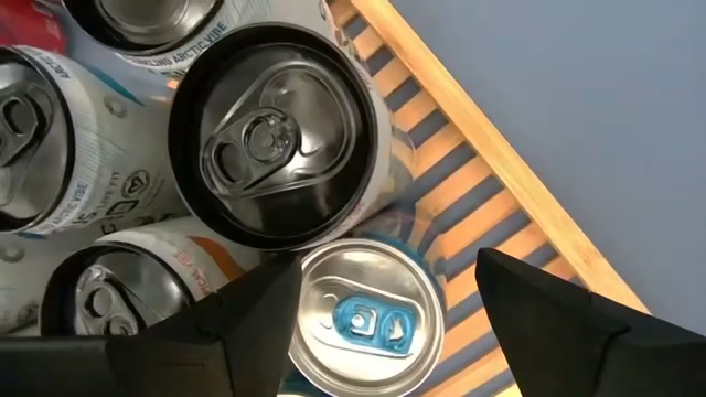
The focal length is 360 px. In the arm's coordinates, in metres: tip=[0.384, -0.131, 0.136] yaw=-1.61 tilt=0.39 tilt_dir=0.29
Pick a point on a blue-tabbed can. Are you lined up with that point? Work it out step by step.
Blue-tabbed can: at (364, 320)
Where the gripper would land: (389, 264)
Offset right in the image: about -0.007 m
Offset up in the image: about -0.018 m
Image right, in the arm's axes = (cos(yaw), sin(yaw)) = (cos(-1.61), sin(-1.61)) = (-0.039, -0.999)
Image up, in the arm's axes = (-sin(yaw), cos(yaw)) = (0.999, -0.039)
Move = offset right * image right + offset up * image up = -0.007 * (-0.039, -0.999) + (-0.018) * (0.999, -0.039) = (-0.018, 0.008) m
Goal = tip + move = (0.384, -0.131) + (-0.018, 0.008) = (0.366, -0.123) m
Distance to move = sqrt((-0.018)^2 + 0.008^2) = 0.01970 m
Lined up (within 0.02 m)? 0.01970 < 0.02, so yes
